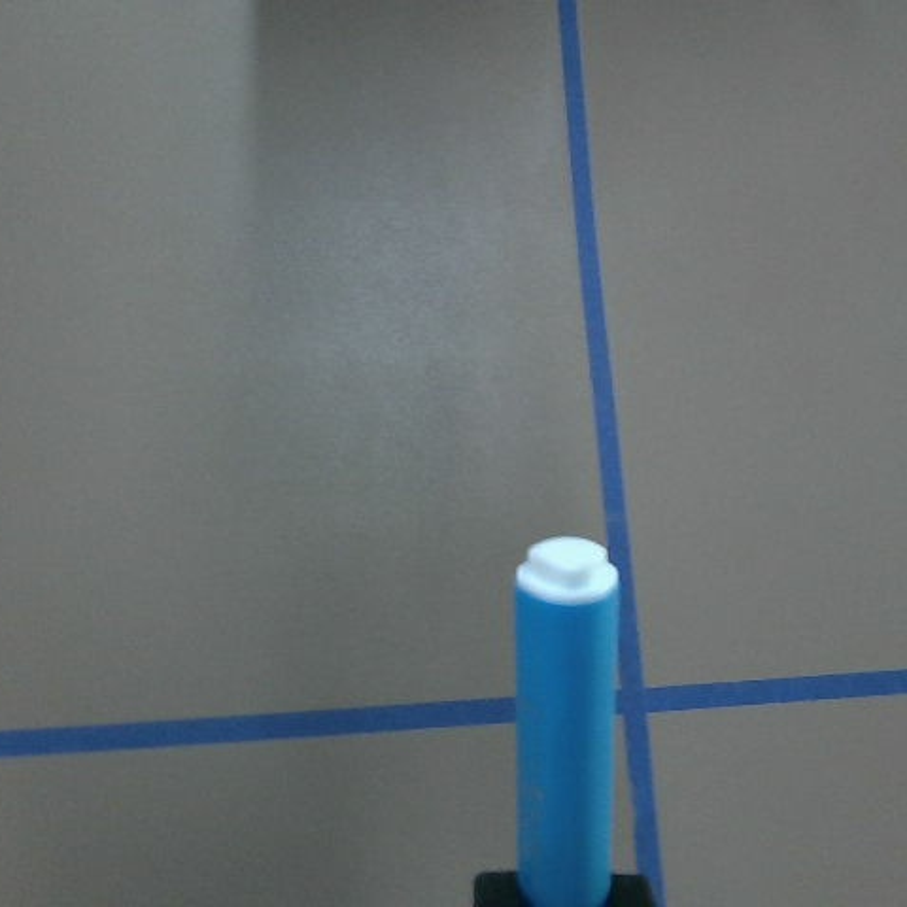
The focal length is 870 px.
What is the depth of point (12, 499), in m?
0.37
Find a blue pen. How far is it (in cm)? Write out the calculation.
Pixel: (564, 728)
Edges: (516, 721), (613, 721)
Apparent span = 613 - 516 = 97 px
Actual span ≈ 1.5 cm
Depth = focal length × actual span / apparent span = 870 × 1.5 / 97 = 13.5 cm
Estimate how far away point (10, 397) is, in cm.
38.3
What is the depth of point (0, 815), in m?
0.33
